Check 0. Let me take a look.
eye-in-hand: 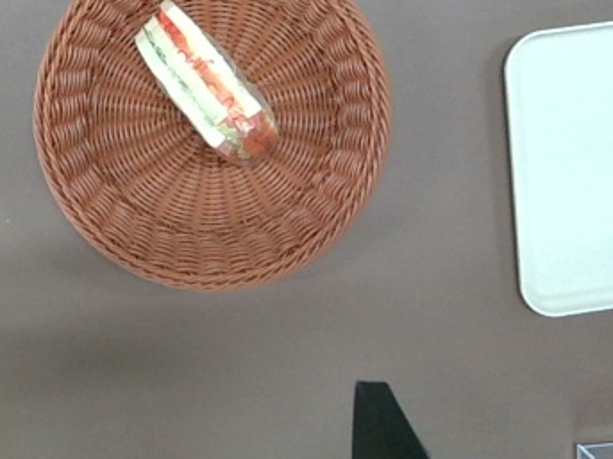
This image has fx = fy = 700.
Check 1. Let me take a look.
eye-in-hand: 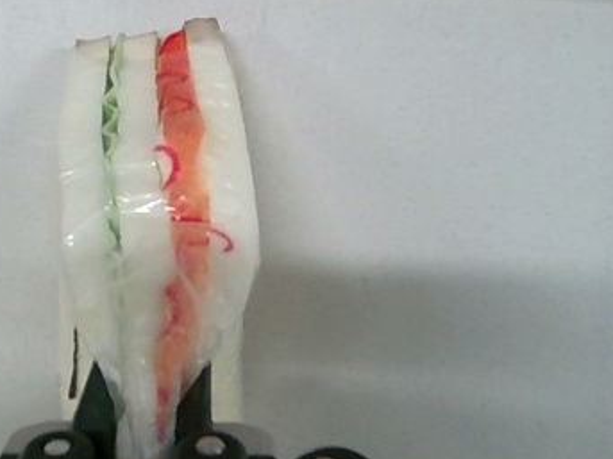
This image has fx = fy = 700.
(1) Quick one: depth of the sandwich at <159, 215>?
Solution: 0.140 m.
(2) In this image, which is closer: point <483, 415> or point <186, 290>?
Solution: Point <186, 290>.
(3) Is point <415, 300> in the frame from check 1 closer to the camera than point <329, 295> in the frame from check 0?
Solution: Yes.
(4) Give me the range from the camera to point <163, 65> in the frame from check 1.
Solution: 0.168 m.
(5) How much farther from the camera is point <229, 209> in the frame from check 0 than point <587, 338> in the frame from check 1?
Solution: 0.366 m.
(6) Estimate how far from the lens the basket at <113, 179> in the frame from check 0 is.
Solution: 0.598 m.
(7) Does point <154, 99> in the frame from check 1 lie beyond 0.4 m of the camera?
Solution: No.
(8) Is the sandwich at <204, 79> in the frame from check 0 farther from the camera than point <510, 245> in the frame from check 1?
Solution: Yes.
